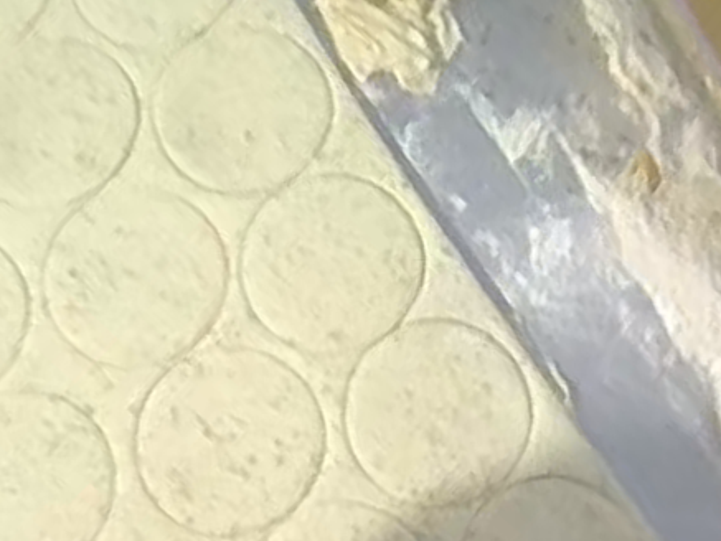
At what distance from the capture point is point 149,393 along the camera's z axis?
0.64m

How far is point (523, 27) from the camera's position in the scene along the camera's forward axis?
69.3 cm

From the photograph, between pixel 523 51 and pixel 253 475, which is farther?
pixel 523 51

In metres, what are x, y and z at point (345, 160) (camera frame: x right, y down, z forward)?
(-0.008, -0.062, 0.666)

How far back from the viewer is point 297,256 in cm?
65.4

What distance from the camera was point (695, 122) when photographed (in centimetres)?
68.4

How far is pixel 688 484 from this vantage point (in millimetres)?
626

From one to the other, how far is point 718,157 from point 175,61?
1.063 ft

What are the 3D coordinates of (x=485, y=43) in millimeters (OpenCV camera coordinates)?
(74, -133, 689)

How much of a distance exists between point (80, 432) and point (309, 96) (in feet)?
0.75

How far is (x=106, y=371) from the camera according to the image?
64.5 cm

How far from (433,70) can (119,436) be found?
0.27 meters

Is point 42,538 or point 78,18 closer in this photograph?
point 42,538

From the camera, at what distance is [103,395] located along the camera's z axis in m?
0.64

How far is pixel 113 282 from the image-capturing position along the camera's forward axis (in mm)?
662

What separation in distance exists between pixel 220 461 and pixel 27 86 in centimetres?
25.6

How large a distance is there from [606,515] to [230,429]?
0.674ft

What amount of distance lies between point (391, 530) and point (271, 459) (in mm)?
75

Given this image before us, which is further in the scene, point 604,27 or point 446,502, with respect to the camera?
point 604,27

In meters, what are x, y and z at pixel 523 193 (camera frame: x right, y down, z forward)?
(0.094, -0.044, 0.669)

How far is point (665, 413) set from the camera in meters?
0.63
